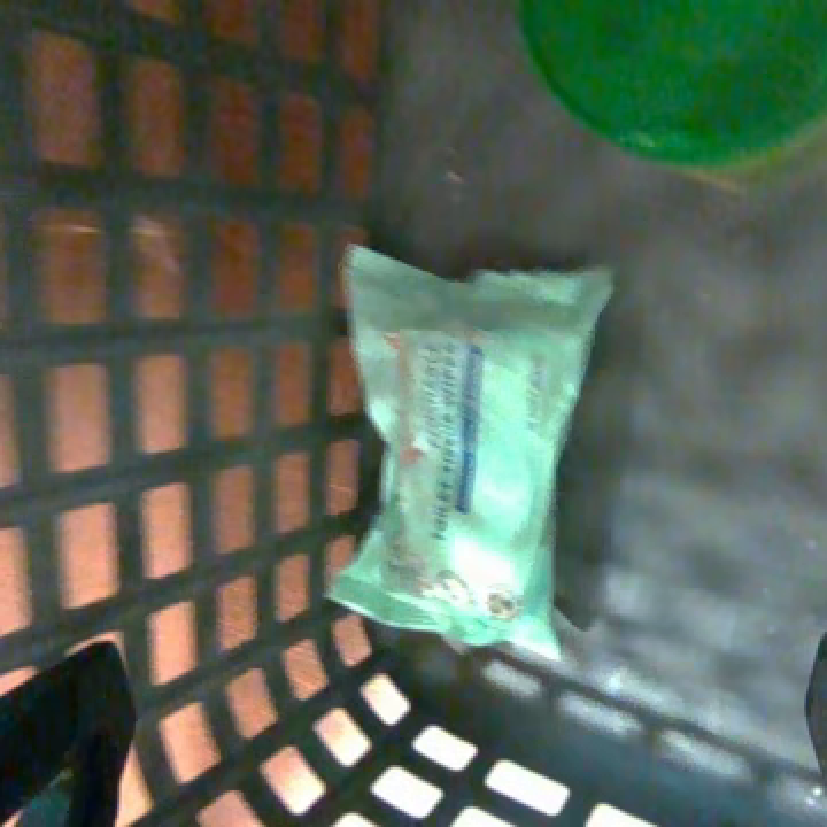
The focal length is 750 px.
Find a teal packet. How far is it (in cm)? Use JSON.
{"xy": [469, 345], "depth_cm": 21.4}
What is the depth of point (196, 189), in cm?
19.3
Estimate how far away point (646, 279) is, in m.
0.223
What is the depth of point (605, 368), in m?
0.235
